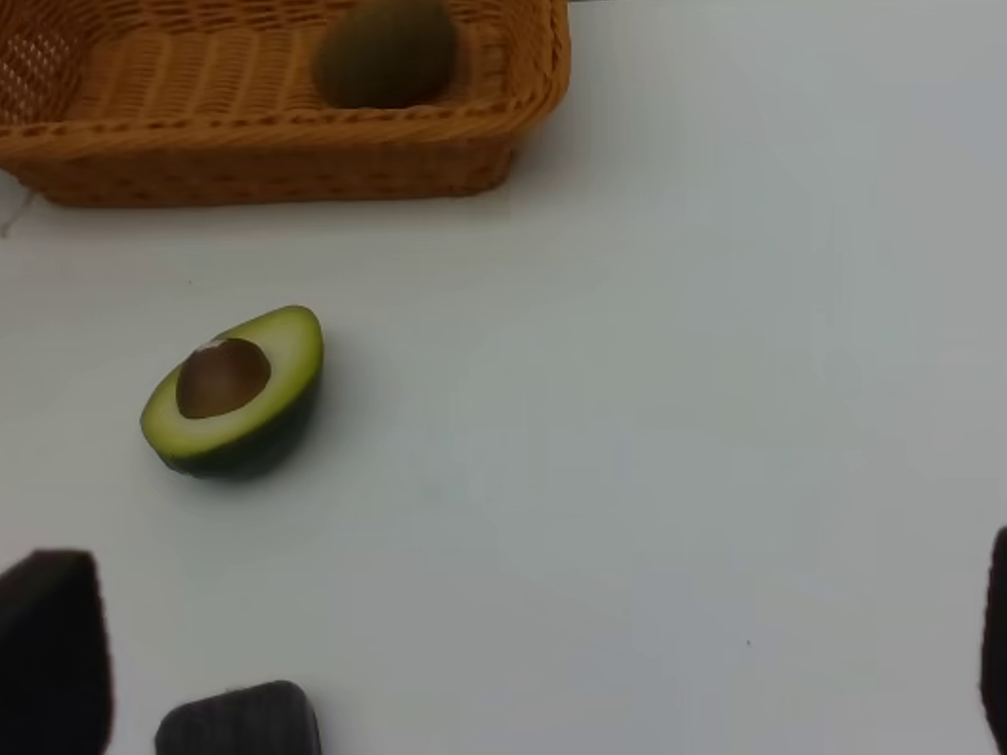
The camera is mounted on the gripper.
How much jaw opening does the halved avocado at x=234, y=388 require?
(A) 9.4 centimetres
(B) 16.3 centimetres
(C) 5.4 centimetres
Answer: C
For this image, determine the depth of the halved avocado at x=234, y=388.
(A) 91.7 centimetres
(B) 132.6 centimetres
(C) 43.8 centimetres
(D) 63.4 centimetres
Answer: C
